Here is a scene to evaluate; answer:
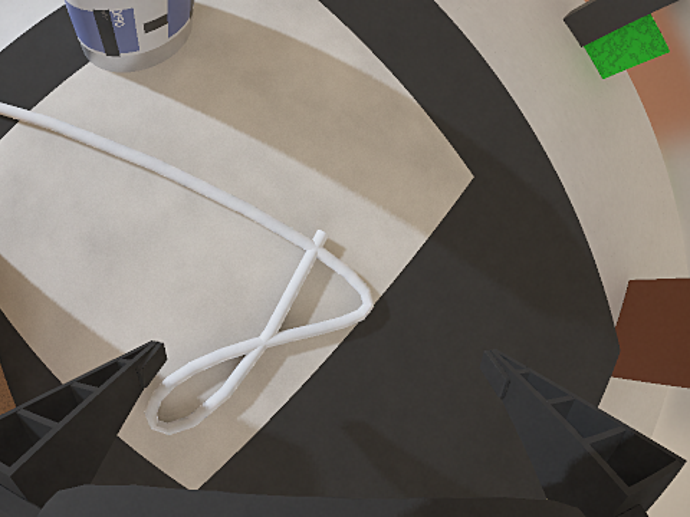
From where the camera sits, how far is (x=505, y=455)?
22.8 cm

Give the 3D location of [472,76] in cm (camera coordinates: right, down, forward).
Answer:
(10.6, -14.5, 23.2)

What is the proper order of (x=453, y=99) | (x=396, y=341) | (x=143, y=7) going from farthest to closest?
1. (x=453, y=99)
2. (x=396, y=341)
3. (x=143, y=7)

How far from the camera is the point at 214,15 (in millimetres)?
150

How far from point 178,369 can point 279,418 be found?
0.056m

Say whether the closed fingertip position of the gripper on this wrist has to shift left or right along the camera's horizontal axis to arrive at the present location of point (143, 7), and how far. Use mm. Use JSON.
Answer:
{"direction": "left", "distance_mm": 72}

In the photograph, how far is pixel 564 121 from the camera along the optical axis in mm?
1426

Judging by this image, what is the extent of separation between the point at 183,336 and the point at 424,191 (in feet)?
0.513

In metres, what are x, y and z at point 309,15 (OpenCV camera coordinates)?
(-0.018, -0.155, 0.175)

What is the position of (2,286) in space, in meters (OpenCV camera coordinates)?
(-0.161, 0.014, 0.099)

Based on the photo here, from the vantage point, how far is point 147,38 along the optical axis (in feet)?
0.366

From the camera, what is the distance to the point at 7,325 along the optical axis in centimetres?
9.9

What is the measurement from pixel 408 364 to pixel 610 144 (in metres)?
2.542

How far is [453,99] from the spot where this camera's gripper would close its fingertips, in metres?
0.208

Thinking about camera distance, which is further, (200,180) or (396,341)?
(396,341)

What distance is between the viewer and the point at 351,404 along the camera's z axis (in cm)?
17.1

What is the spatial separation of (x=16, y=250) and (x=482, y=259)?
272mm

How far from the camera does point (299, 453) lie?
0.517ft

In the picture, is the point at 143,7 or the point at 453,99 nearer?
the point at 143,7

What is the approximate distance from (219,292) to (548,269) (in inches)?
10.14

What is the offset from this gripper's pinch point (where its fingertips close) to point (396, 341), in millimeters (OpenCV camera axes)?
(36, 14, 83)

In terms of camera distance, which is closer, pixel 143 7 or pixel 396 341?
pixel 143 7

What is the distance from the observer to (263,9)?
0.162m

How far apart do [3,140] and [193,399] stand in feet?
0.552

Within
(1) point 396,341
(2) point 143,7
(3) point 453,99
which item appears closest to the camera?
(2) point 143,7

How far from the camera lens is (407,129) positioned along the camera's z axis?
19.7 cm
